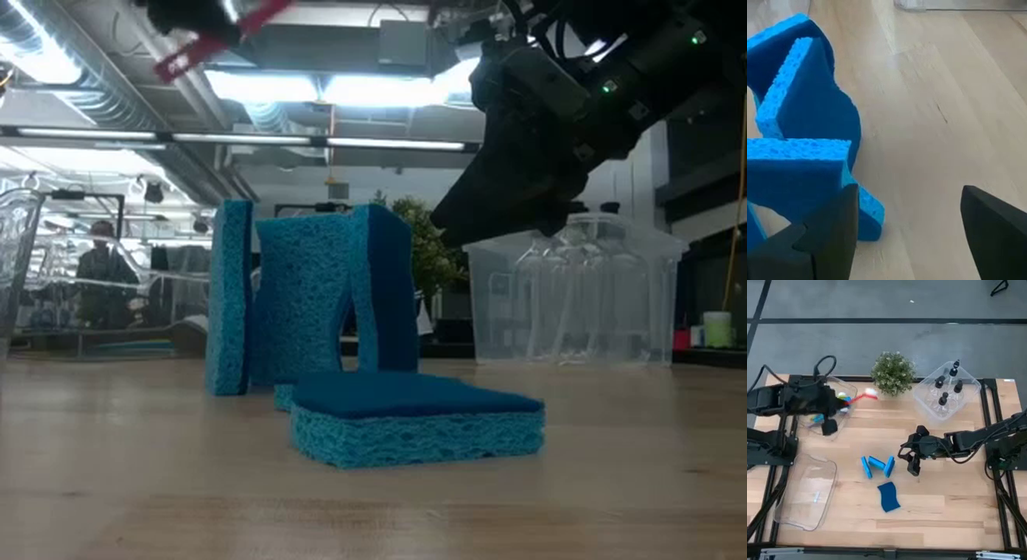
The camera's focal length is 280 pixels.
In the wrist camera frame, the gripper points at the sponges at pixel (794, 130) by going up.
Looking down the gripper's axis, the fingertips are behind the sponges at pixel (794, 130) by 2.2 in.
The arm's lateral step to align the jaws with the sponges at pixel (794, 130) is 2.4 in to the left.
